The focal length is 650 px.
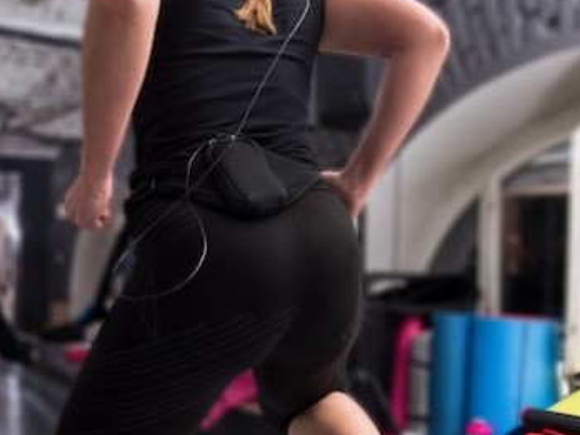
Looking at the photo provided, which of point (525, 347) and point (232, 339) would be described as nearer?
point (232, 339)

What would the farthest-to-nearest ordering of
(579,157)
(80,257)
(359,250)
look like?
(80,257), (579,157), (359,250)

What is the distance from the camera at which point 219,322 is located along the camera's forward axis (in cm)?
61

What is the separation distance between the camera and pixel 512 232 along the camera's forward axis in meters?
3.69

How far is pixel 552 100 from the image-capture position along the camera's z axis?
10.9ft

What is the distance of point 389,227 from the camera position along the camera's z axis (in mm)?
3768

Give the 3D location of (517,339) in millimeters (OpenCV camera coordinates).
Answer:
(504, 283, 1642)

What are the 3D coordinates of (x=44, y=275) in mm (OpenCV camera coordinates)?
(-2915, 695, 7252)

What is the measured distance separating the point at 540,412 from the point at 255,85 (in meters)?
0.70

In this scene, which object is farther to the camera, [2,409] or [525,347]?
[2,409]

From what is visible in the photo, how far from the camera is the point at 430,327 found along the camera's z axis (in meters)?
3.31

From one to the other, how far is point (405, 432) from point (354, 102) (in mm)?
1540

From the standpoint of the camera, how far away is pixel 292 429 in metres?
0.80

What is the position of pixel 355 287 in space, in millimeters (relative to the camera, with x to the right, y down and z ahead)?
(65, 76, 725)

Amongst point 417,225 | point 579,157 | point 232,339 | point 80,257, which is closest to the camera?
point 232,339

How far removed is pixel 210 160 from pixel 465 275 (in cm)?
306

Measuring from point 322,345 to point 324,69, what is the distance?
8.05 feet

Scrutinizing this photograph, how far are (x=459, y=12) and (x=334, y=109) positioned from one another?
0.82 metres

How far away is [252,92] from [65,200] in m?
0.23

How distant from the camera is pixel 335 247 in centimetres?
69

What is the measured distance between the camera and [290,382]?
2.46 ft

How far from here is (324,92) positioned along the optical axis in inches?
125

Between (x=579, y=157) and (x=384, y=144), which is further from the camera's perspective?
(x=579, y=157)
